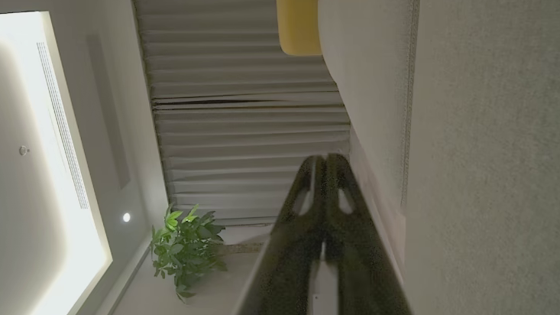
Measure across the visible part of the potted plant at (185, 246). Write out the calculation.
Actual size ≈ 67.5 cm
Endpoints: (164, 218), (207, 274)
Size in the image = √((207 − 164)² + (274 − 218)²) = 71 px
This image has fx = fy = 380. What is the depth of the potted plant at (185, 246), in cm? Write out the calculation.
Distance from the camera = focal length × actual size / size in the image = 380 × 67.5 / 71 = 361.3 cm
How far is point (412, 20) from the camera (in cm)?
55.0
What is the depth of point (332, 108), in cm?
395.8
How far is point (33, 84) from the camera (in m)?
2.509
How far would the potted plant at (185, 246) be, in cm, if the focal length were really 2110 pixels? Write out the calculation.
Distance from the camera = focal length × actual size / size in the image = 2110 × 67.5 / 71 = 2006.0 cm
